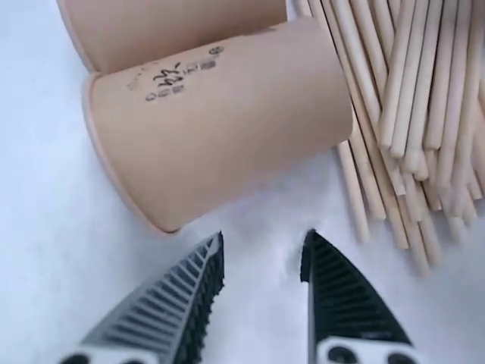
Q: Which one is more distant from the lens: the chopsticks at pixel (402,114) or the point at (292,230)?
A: the point at (292,230)
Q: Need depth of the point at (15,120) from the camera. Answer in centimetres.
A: 19.0 cm
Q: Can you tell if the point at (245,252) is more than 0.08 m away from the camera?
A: yep
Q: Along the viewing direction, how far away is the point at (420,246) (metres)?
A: 0.130 m
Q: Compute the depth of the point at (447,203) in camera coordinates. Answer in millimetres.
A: 124 mm
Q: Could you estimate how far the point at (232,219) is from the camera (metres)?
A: 0.155 m
